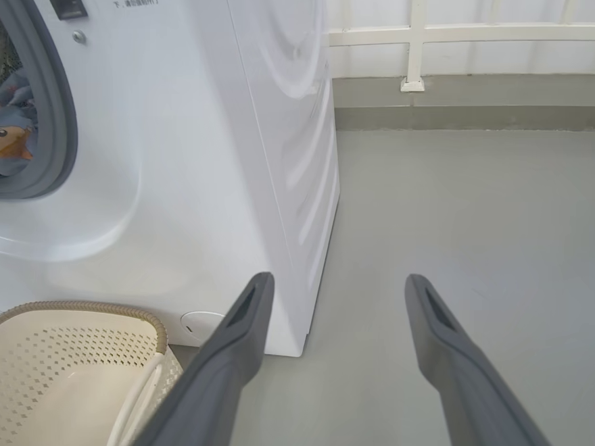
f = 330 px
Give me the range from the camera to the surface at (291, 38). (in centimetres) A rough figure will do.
34 cm
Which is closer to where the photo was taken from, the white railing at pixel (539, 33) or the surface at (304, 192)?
The surface at (304, 192)
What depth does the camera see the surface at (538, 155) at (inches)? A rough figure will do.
28 in
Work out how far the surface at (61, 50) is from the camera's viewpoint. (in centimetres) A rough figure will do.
24 cm
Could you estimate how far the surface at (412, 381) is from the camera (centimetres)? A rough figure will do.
41 cm
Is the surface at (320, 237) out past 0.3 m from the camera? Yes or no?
Yes
